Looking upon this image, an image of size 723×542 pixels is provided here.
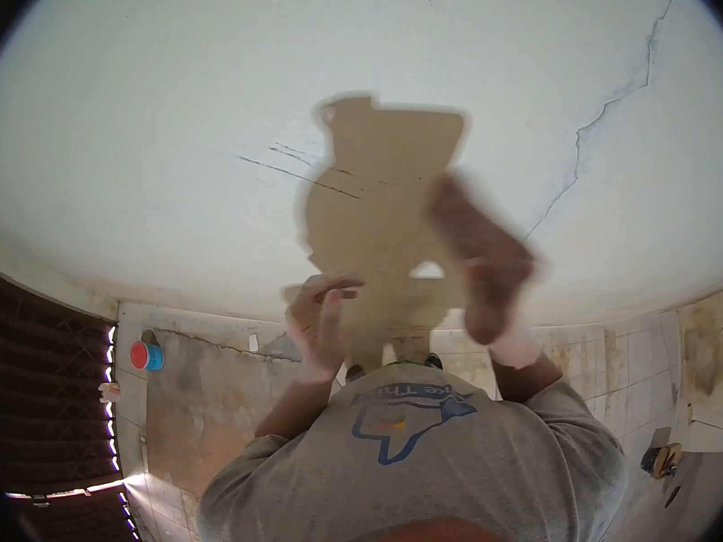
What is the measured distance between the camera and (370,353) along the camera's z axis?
4.587 feet

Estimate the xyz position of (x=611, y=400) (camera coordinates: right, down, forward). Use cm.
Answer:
(167.1, 89.1, 113.5)

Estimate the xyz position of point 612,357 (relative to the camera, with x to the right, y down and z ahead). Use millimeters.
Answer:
(1674, 592, 1223)

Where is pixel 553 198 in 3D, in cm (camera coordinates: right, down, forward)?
(23.6, -8.8, 27.4)

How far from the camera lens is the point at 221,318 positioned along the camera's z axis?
1.506m

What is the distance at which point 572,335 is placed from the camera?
4.343 ft

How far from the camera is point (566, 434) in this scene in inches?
7.12

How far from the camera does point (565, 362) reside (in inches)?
50.09

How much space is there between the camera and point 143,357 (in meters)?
1.214

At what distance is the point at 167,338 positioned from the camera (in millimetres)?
1446

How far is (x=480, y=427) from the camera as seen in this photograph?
23.4 cm

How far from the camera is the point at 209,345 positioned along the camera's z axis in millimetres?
1410
